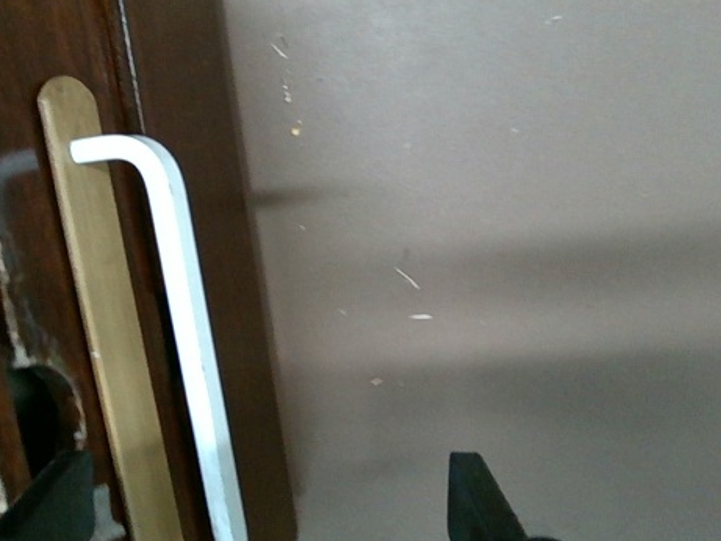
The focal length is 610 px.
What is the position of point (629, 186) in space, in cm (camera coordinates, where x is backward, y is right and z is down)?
(-31.1, 13.3, -4.2)

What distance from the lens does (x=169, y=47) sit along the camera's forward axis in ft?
0.805

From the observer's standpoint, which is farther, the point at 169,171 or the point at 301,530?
the point at 301,530

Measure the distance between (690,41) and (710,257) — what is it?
0.105 metres

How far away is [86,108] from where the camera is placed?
0.183 meters

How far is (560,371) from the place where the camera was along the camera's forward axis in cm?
33.9

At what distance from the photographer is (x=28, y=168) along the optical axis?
0.160 metres

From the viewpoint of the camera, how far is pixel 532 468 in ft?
1.164

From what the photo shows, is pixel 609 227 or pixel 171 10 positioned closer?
pixel 171 10

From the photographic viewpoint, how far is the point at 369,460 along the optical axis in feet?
1.213

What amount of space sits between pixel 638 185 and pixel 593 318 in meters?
0.072

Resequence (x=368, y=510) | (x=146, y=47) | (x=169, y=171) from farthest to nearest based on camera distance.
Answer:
(x=368, y=510)
(x=146, y=47)
(x=169, y=171)

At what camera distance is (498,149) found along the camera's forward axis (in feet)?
1.036

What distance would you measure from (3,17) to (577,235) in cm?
27.2

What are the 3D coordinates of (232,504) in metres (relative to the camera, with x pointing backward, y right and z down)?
(-0.205, -0.044, 0.079)

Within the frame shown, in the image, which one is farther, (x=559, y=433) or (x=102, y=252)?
(x=559, y=433)

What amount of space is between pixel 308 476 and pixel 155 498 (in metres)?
0.188

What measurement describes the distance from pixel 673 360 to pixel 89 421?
0.285 meters

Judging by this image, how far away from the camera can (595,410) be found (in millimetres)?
341

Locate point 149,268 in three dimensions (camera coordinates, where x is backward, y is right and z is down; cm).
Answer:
(-21.2, -7.6, -0.1)

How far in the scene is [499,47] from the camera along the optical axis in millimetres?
304

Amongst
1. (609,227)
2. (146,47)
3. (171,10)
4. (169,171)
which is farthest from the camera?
(609,227)

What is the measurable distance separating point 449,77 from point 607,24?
7.7 centimetres
